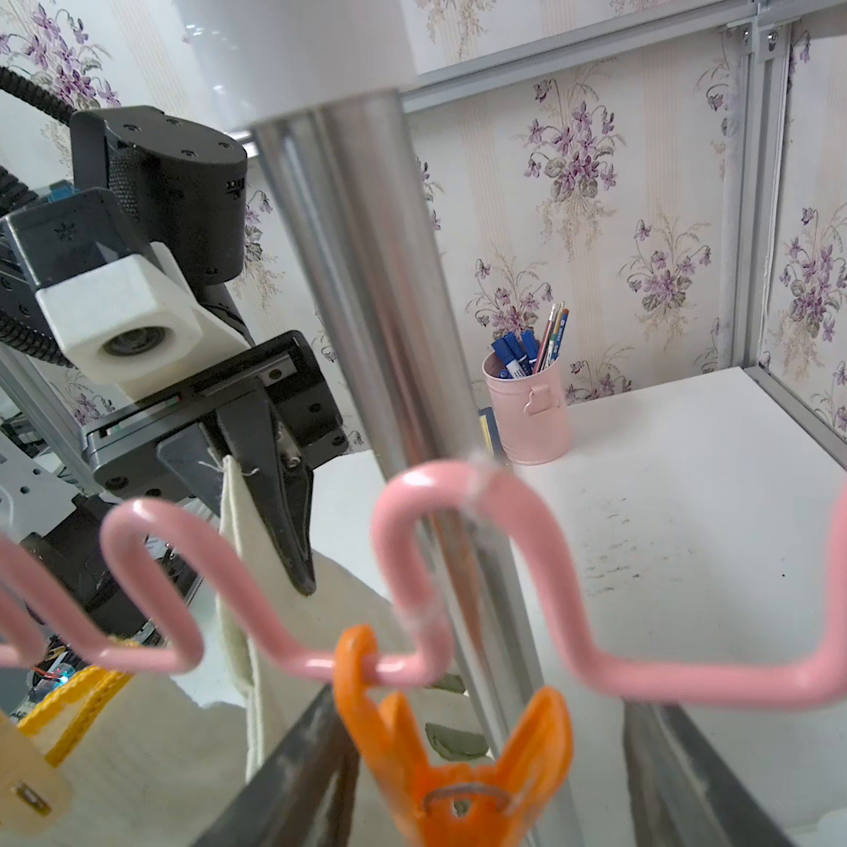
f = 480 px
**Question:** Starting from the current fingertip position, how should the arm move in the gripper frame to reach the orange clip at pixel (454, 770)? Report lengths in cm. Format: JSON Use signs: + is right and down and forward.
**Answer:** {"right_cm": -0.6, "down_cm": 0.6, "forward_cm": -1.1}

